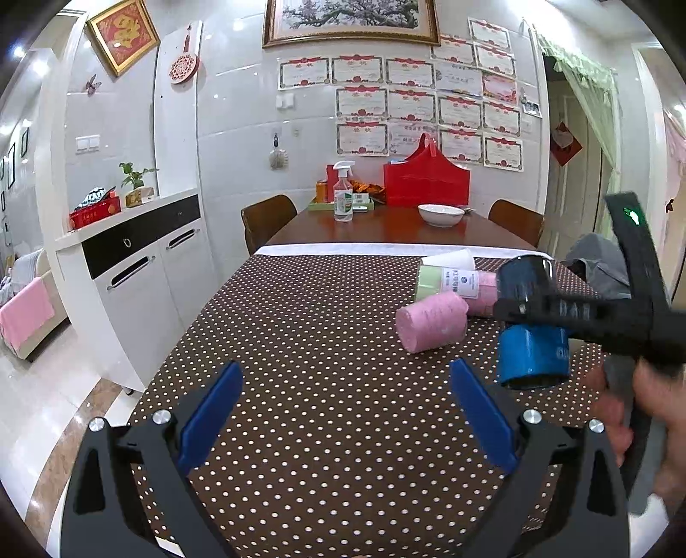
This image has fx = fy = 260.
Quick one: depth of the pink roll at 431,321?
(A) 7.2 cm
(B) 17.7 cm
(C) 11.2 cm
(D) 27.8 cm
D
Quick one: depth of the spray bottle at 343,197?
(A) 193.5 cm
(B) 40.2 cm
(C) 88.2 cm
C
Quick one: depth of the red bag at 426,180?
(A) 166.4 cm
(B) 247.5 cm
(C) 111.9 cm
C
